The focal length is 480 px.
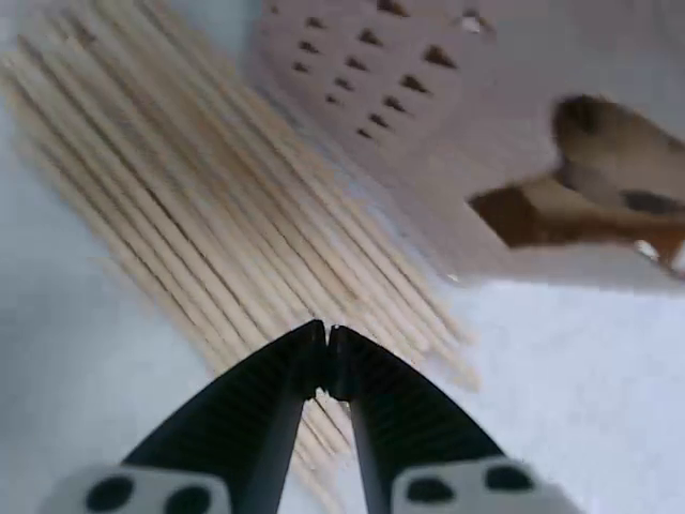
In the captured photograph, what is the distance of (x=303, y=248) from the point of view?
0.644 feet

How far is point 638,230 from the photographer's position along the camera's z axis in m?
0.11

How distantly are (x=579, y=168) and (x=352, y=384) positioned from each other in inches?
2.77

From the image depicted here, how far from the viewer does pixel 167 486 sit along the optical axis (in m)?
0.07

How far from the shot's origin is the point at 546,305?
8.96 inches

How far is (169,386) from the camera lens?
183mm

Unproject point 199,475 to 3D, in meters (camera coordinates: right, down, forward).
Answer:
(-0.024, 0.035, 0.077)

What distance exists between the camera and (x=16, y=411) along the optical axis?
0.17 metres

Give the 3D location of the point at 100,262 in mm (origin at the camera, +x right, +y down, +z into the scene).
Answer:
(-94, 2, 179)

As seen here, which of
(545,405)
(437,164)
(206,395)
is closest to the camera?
(206,395)

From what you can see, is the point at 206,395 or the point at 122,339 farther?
the point at 122,339

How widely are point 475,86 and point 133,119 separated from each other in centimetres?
13.4

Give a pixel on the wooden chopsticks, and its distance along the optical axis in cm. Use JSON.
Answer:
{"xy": [204, 182], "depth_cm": 18.8}

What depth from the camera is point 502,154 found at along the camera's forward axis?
0.402 feet

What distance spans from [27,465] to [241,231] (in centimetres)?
11.2

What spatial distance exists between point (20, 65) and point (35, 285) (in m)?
0.08

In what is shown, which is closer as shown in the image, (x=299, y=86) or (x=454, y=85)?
(x=454, y=85)

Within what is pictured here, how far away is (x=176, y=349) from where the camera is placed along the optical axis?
0.18 m
